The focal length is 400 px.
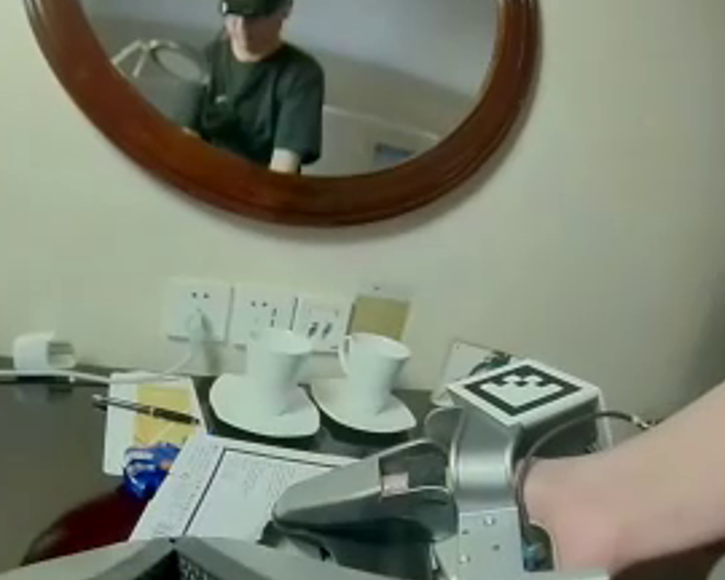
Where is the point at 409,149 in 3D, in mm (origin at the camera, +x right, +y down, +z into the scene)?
(76, -206, 632)

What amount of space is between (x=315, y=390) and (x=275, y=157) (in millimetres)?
332

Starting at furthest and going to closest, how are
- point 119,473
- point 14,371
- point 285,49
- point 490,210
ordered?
point 490,210 > point 285,49 > point 14,371 > point 119,473

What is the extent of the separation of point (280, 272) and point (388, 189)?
196mm

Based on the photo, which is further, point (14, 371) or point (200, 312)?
point (200, 312)

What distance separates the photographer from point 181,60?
1.500 ft

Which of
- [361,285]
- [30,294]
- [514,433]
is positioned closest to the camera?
[514,433]

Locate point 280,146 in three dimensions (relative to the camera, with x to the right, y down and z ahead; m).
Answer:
(-0.100, -0.195, 0.540)

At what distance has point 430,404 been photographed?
702 millimetres

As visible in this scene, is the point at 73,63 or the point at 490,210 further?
the point at 490,210

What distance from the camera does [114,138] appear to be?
0.43 meters

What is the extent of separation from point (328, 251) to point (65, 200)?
0.38m

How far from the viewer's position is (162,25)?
0.44 meters

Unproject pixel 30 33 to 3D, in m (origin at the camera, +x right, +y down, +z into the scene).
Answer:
(-0.379, -0.357, 0.361)

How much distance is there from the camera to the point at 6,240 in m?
0.39

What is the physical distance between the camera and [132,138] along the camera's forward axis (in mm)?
441

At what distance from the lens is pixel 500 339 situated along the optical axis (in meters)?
0.82

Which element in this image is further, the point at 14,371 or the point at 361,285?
the point at 361,285

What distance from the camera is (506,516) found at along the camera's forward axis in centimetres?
18.5

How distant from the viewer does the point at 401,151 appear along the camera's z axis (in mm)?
626

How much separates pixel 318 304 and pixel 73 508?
17.57 inches

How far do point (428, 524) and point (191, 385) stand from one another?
0.40 m

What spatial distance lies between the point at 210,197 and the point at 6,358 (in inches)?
14.91
